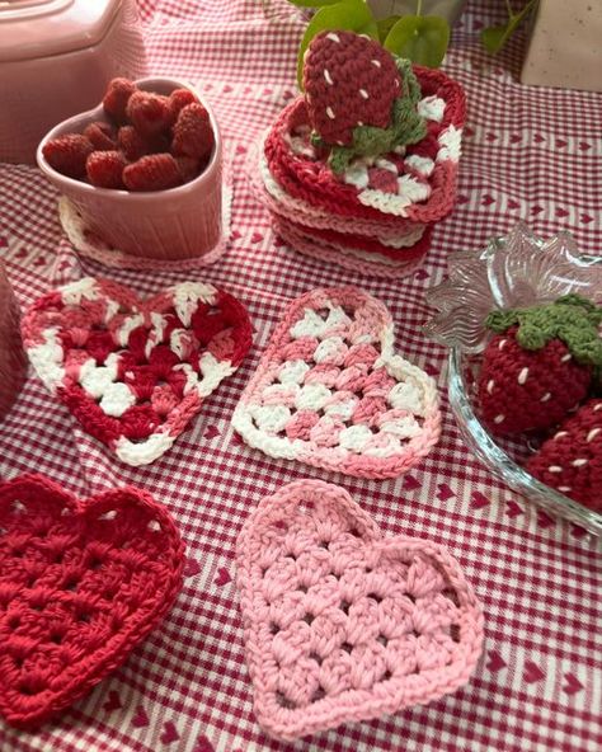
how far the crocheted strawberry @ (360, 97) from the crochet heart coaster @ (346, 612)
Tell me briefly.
Somewhere around 9.4 inches.
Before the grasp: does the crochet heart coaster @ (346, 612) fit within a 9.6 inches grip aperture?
yes
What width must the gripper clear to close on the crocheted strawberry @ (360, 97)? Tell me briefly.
About 2.2 inches, judging by the image.
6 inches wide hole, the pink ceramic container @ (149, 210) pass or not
yes
